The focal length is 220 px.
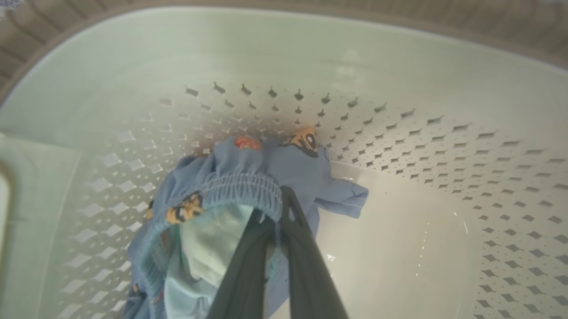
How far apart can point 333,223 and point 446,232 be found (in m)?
0.095

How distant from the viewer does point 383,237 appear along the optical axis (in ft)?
0.650

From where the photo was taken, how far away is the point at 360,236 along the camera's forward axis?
0.200m

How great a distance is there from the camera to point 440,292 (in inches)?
7.09

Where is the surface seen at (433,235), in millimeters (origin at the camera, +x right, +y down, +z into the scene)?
(134, 72, 187)

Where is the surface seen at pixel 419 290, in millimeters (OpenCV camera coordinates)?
(125, 124, 189)

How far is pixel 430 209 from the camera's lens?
0.182 meters

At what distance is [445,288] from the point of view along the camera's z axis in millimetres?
178

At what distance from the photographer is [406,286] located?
19.2cm

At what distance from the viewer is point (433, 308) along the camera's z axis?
180 mm

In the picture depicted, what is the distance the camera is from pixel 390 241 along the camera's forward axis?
198 millimetres

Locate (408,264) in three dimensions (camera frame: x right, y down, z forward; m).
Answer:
(0.116, 0.102, 0.195)

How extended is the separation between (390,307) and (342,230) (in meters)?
0.083

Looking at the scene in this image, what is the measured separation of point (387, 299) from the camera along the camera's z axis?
0.194m
